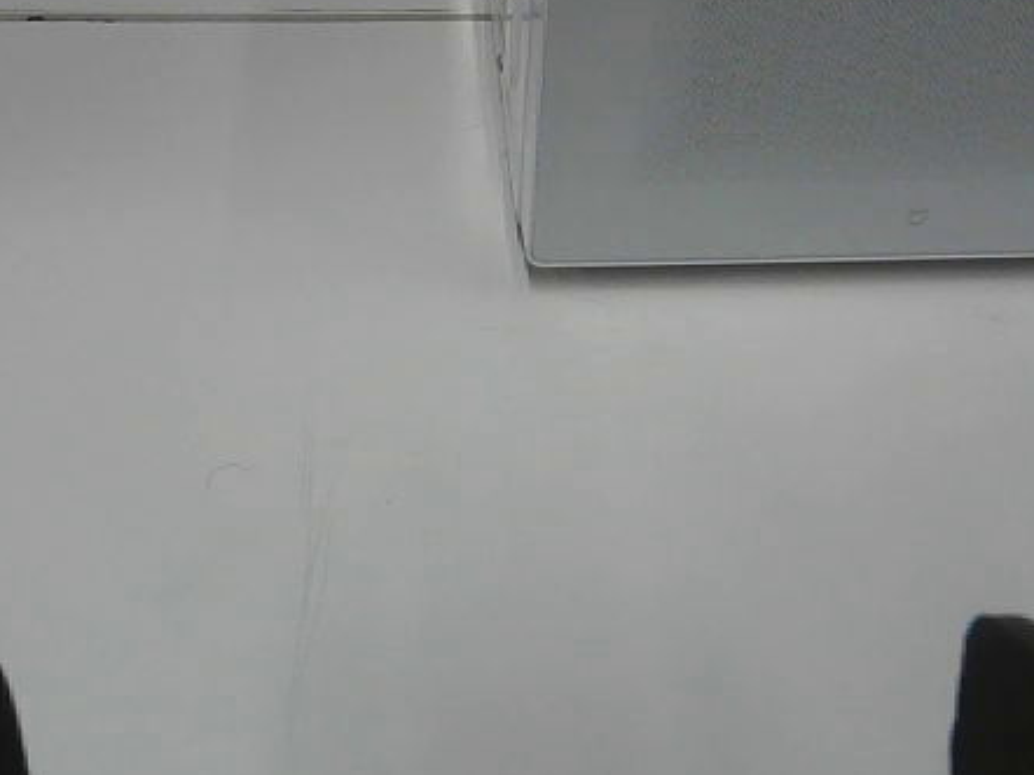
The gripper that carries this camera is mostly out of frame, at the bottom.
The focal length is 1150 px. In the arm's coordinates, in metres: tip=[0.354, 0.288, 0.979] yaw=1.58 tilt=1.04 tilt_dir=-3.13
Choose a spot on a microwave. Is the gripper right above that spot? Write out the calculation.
Microwave: at (724, 92)
Where the gripper would land: below the image
Offset right in the image ≈ 0.097 m
Offset up in the image ≈ 0.348 m
Image right, in the arm's axes = (cos(yaw), sin(yaw)) = (cos(1.58), sin(1.58)) = (-0.009, 1.000)
Image up, in the arm's axes = (-sin(yaw), cos(yaw)) = (-1.000, -0.009)
Move = offset right × image right + offset up × image up = 0.097 × (-0.009, 1.000) + 0.348 × (-1.000, -0.009) = (-0.349, 0.094) m
Target = tip + move = (0.354, 0.288) + (-0.349, 0.094) = (0.005, 0.382) m
Distance to move = √((-0.349)² + 0.094²) = 0.361 m
Lined up (within 0.02 m)? 0.361 ≥ 0.02, so no
